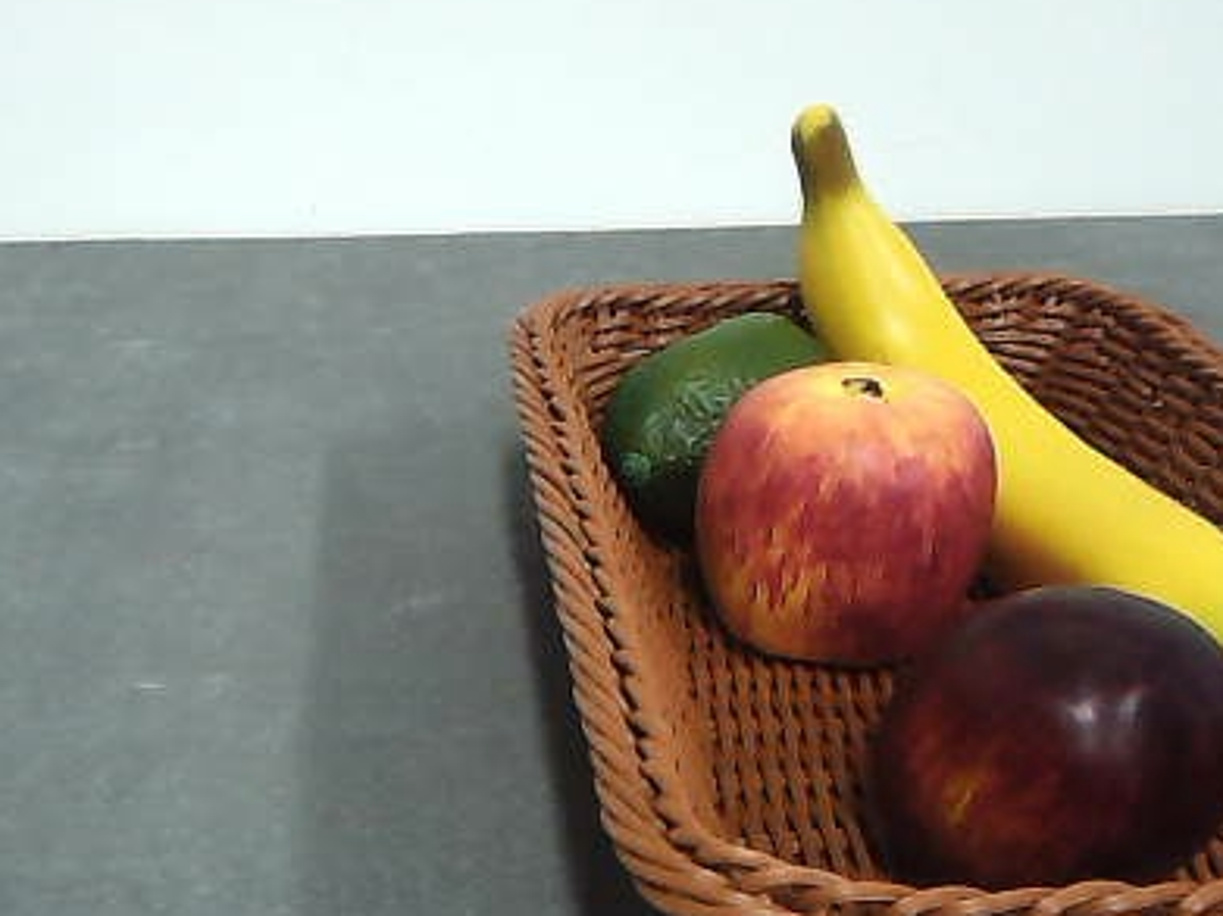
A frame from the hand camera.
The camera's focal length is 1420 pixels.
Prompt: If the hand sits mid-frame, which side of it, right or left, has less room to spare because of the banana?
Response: right

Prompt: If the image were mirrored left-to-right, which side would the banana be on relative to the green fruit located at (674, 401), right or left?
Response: left

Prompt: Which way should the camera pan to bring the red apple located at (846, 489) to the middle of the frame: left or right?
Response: right

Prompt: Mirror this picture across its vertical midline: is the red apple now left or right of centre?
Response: left

